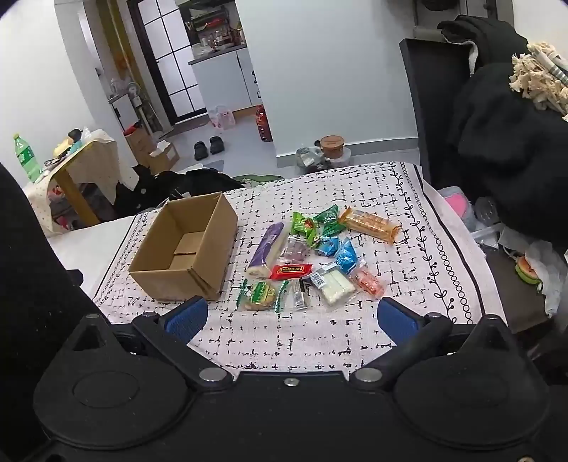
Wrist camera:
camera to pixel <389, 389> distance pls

Depth: 53 millimetres.

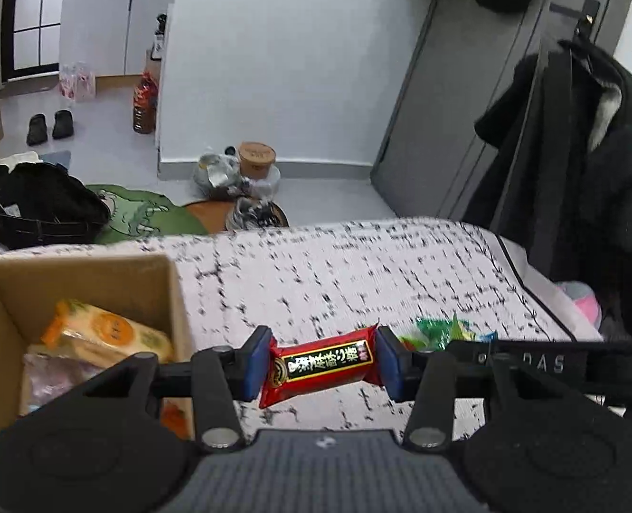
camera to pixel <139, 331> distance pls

Depth: 230 millimetres.

